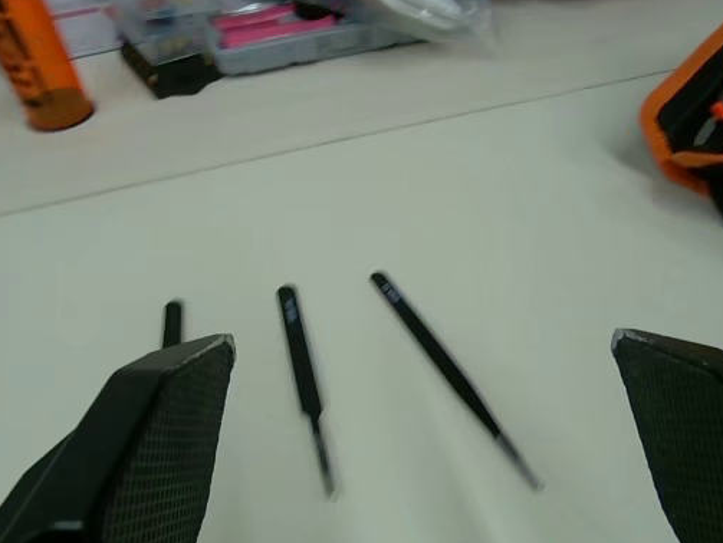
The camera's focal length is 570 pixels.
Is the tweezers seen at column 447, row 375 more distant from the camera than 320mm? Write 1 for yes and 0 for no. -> 0
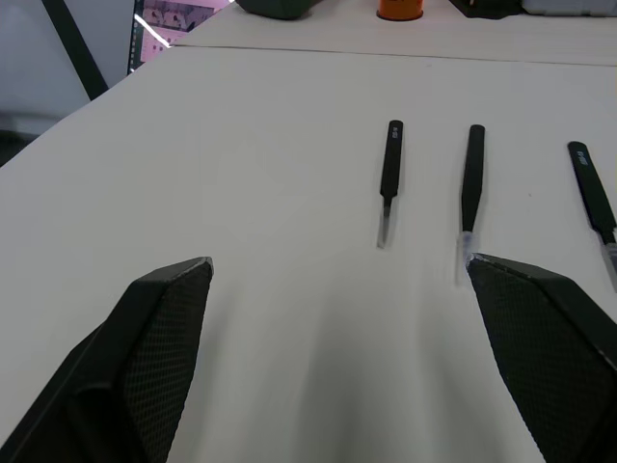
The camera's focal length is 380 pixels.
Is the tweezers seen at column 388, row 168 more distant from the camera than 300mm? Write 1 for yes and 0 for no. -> 0
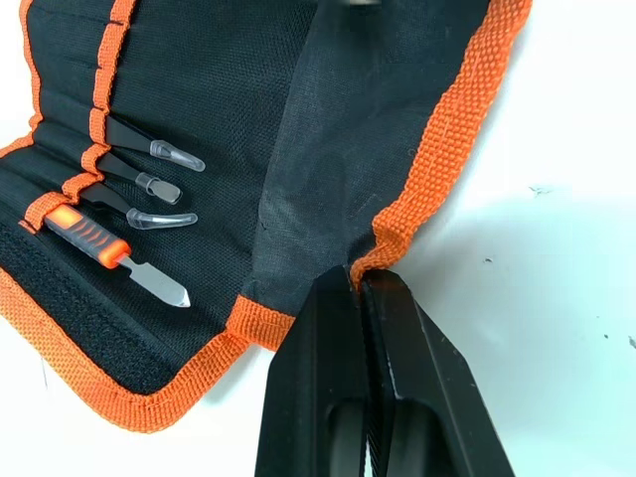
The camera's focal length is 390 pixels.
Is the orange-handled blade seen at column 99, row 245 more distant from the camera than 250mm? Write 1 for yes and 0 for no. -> 0
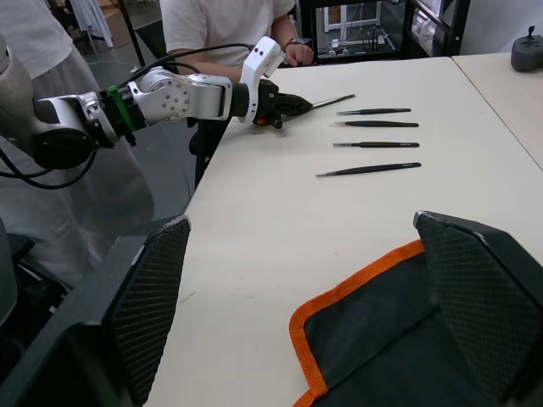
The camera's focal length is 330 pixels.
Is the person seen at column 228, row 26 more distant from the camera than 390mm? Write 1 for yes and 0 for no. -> 1
